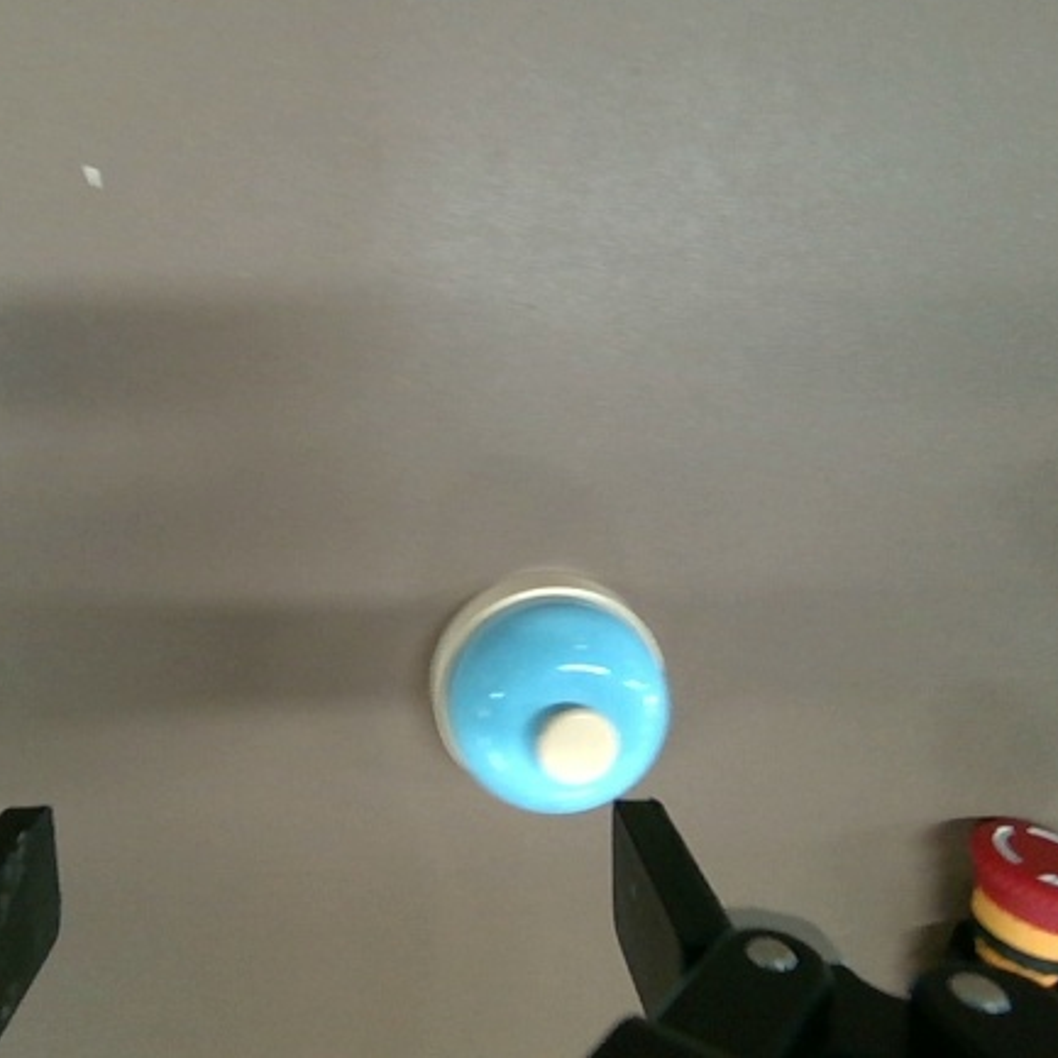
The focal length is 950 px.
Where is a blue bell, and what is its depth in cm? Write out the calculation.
Location: (555, 700)
Endpoints: (464, 605), (638, 780)
Size in pixels = √((638 − 464)² + (780 − 605)²) = 247 px
Physical size ≈ 6.4 cm
Distance from the camera = focal length × physical size ÷ size in pixels = 950 × 6.4 ÷ 247 = 24.6 cm
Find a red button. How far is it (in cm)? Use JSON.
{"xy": [1044, 893], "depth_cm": 25.8}
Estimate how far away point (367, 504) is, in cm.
25.8
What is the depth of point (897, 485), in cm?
26.1
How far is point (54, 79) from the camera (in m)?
0.23
